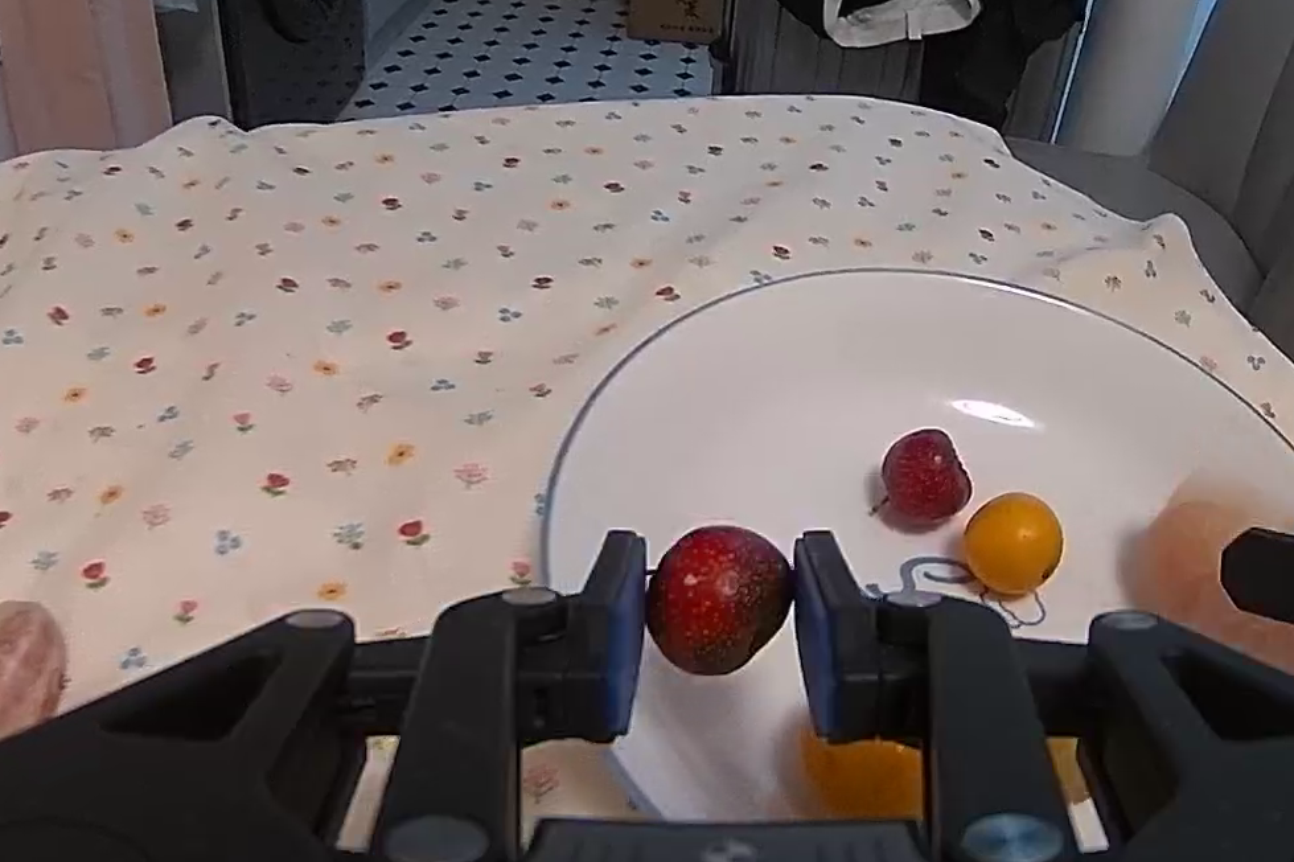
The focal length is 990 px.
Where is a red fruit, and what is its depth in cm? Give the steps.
Pixel: (717, 599)
Edge pixels: (720, 525), (720, 676)
Apparent size = 676 - 525 = 151 px
Physical size ~ 2.1 cm
Distance = focal length * physical size / apparent size = 990 * 2.1 / 151 = 13.8 cm
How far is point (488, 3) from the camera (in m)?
2.51
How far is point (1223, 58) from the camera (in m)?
1.05
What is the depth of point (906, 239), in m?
0.38
